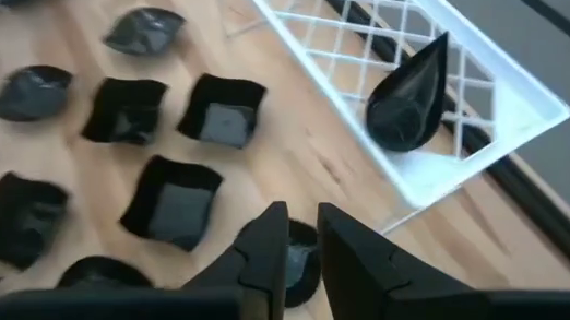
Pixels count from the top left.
Checking the spot at pixel (32, 10) against the spot at pixel (126, 133), the farther from the camera turns out to be the spot at pixel (32, 10).
Depth-wise, of the spot at pixel (151, 149) and the spot at pixel (79, 35), the nearer is the spot at pixel (151, 149).
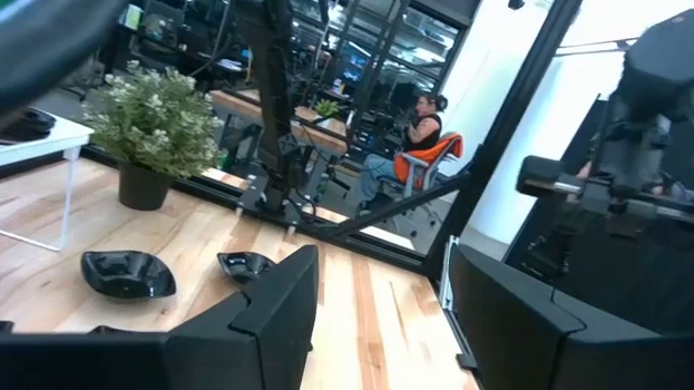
Checking the spot at pixel (528, 340) against the spot at pixel (185, 137), the farther from the camera turns out to be the spot at pixel (185, 137).
Depth-wise, of the spot at pixel (284, 114) and the spot at pixel (586, 26), the nearer is the spot at pixel (284, 114).
